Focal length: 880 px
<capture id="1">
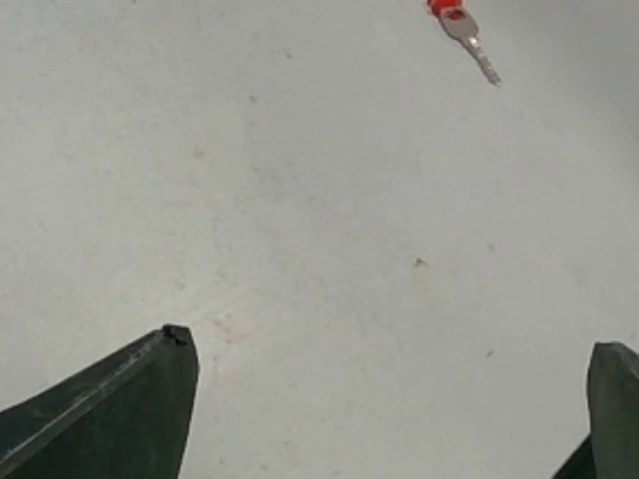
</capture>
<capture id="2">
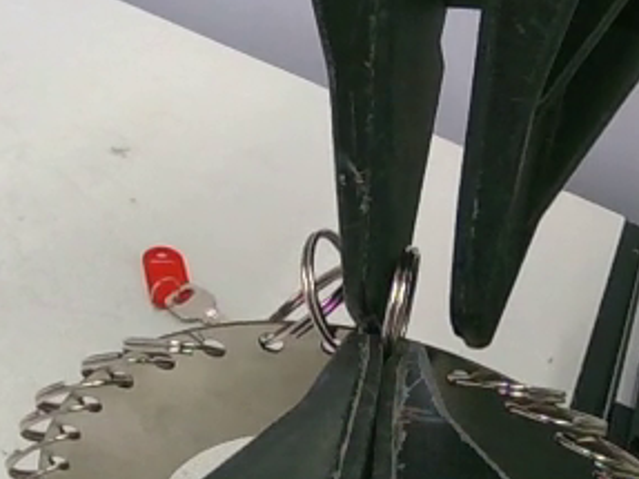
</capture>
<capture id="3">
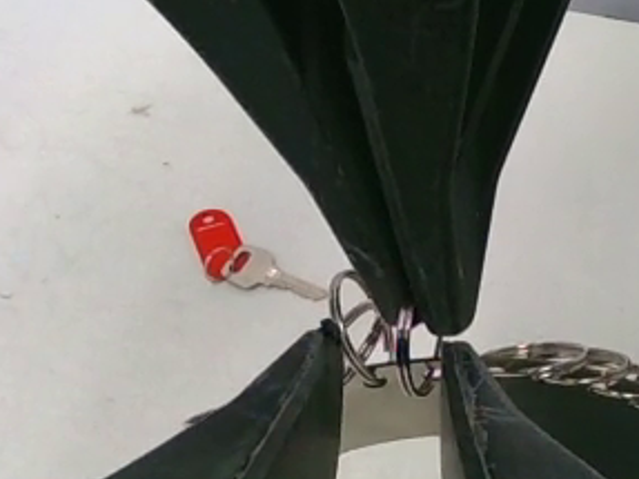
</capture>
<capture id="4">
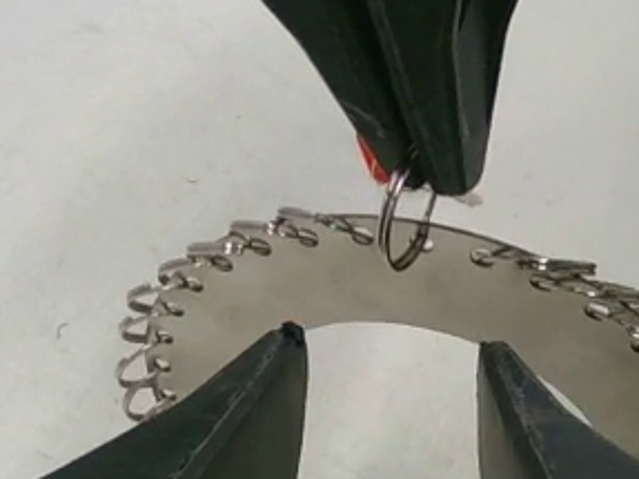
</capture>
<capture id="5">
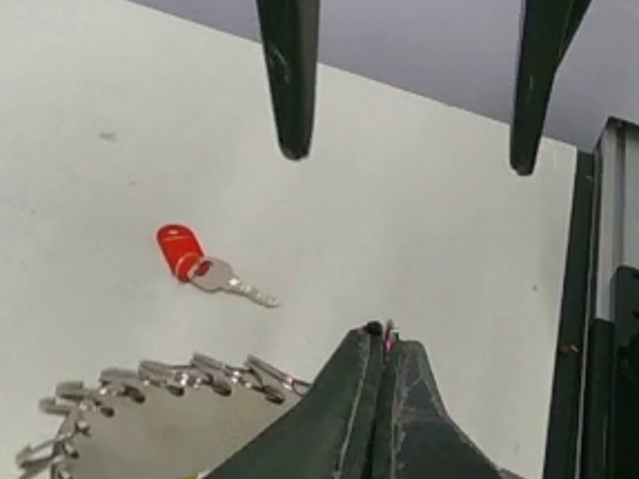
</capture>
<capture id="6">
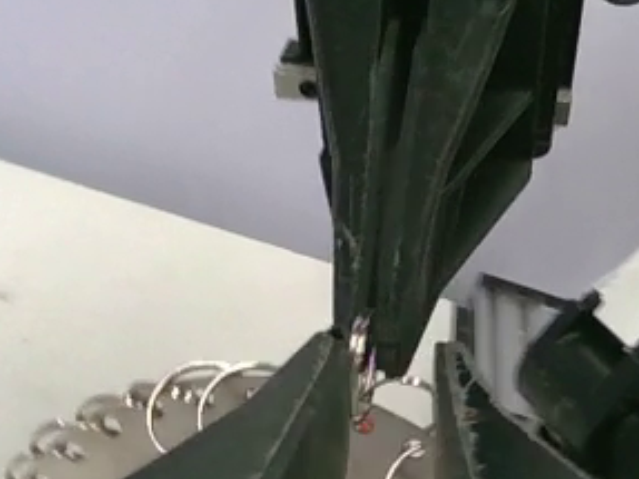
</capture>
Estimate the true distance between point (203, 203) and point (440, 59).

Roughly 65.9 cm

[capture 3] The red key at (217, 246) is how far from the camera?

Roughly 44.6 cm

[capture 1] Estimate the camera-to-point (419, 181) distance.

Roughly 41.0 cm

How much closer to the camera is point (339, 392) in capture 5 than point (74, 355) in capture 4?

30.1 cm

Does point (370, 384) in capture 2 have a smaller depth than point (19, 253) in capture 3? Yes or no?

Yes

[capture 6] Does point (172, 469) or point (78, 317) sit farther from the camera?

Point (78, 317)

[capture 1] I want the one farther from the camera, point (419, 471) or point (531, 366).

Point (531, 366)

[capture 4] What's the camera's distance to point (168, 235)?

Roughly 45.8 cm

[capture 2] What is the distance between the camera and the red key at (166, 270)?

Roughly 48.5 cm

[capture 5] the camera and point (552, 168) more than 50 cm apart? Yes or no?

Yes

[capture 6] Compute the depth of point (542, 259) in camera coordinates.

Roughly 79.6 cm

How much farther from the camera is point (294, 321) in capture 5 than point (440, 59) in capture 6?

32.5 cm

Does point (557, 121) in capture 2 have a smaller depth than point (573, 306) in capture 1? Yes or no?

Yes

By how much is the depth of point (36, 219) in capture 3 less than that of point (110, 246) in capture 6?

23.1 cm

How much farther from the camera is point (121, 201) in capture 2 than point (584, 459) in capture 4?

44.5 cm

